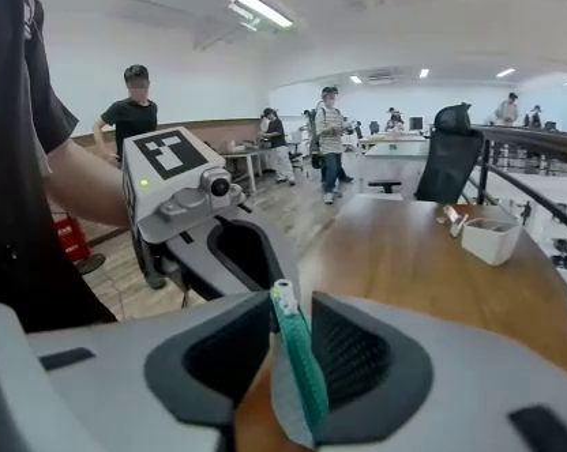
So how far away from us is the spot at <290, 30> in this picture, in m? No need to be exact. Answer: Approximately 2.99 metres.
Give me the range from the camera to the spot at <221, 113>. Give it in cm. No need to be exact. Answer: Roughly 328 centimetres.
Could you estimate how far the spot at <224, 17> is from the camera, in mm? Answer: The spot at <224, 17> sits about 2015 millimetres away.
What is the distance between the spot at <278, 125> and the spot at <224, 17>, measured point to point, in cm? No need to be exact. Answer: Around 210 centimetres.
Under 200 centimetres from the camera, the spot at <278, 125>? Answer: No
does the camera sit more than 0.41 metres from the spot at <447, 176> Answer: Yes
